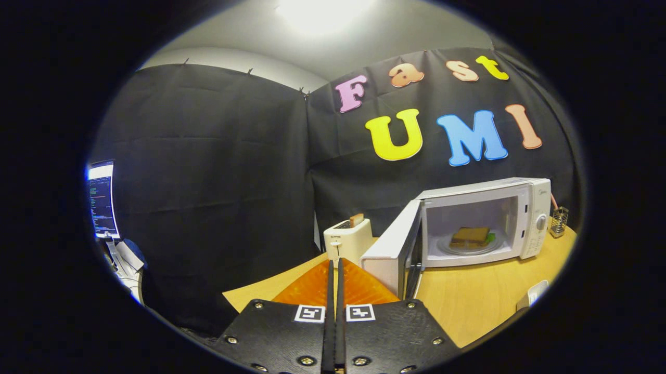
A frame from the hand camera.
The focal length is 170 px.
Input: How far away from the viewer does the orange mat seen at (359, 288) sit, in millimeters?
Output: 94 millimeters.
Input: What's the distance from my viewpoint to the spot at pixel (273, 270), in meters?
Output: 0.865 meters.
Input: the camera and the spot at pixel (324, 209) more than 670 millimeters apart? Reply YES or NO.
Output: YES.
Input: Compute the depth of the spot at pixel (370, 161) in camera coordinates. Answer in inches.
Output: 37.3 inches.
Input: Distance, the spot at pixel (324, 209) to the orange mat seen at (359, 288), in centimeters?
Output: 107.7 centimeters.
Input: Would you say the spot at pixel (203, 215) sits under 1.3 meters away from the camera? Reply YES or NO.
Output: YES.
